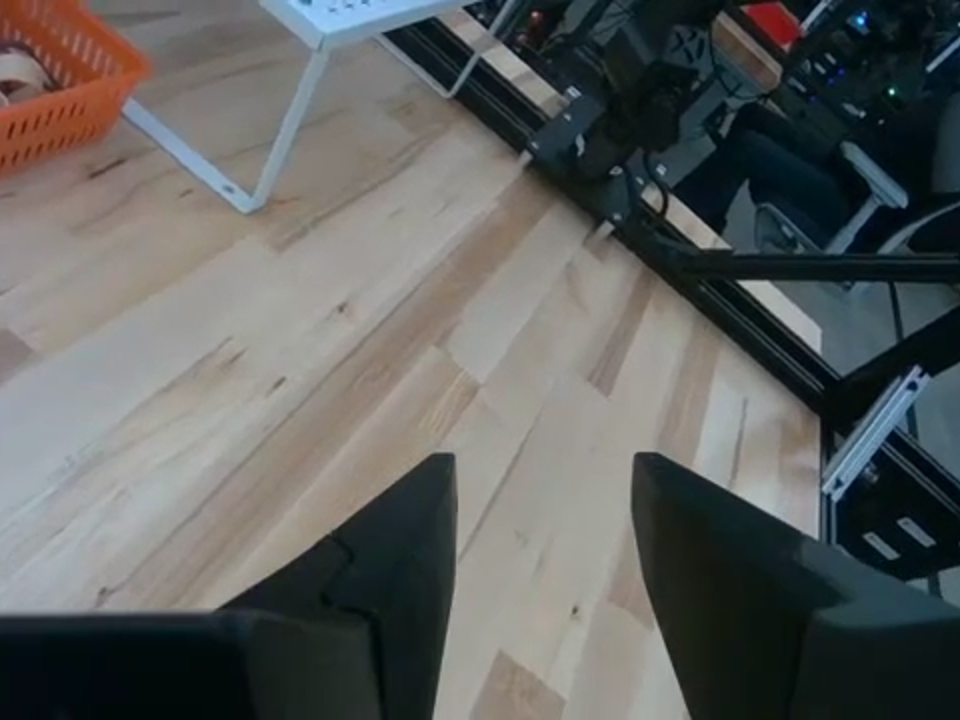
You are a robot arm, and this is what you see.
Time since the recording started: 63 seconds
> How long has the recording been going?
The recording has been going for 63 seconds.
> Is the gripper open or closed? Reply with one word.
Open
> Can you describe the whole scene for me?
A dark two-fingered gripper hovers over a light wooden work surface with mixed plank tones. An orange plastic basket and a white metal stand sit toward the upper left. Along the right side there are black metal rails, with equipment, cables and a seated person in the background.
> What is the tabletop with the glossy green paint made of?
It's unpainted, light wood.
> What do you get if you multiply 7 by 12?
It's 84.
> Check the distance from my fingertips to the orange basket at (1, 123). (Unit: m) Format: JSON
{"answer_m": 0.333}
